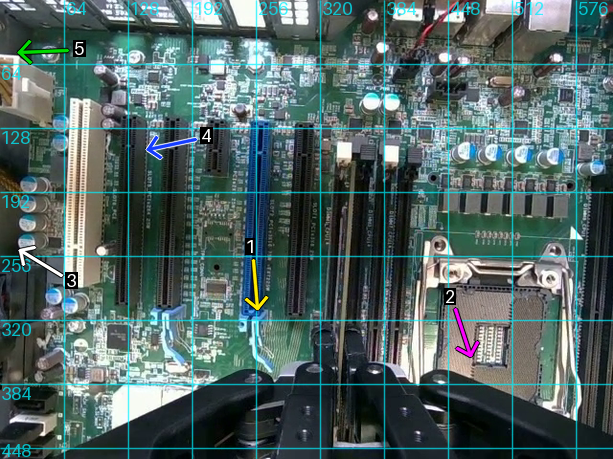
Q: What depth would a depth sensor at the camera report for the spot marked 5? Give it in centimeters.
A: 18.0 cm
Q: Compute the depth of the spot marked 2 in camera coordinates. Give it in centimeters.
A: 18.2 cm
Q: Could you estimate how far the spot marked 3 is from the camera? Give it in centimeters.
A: 18.3 cm
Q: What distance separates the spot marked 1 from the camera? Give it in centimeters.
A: 17.7 cm
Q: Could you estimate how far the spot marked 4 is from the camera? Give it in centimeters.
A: 18.3 cm
